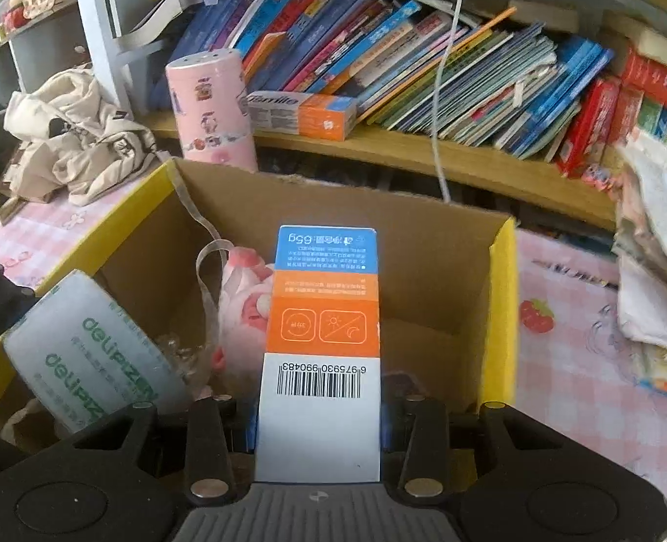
(1) The tape roll at [89, 351] — depth? Reply in plain English.
Solution: The depth is 10.1 centimetres.
(2) For this image, determine the depth of the point at [252, 342]. Reply in plain English.
Solution: Somewhere near 18.2 centimetres.
(3) I need to know which of the point at [174, 72] and the point at [104, 249] is farther from the camera. Reply in plain English.
Solution: The point at [174, 72], by depth.
(4) the depth at the point at [413, 459]? Reply in plain English.
Solution: Looks like 6.5 centimetres.
(5) Which is at a greater distance from the camera, the point at [30, 379] or the point at [551, 172]? Reply in plain English.
Solution: That would be the point at [551, 172].
(6) Tell me the distance from the viewpoint to the point at [434, 512]. Reply in plain English.
Solution: Looks like 4.7 centimetres.
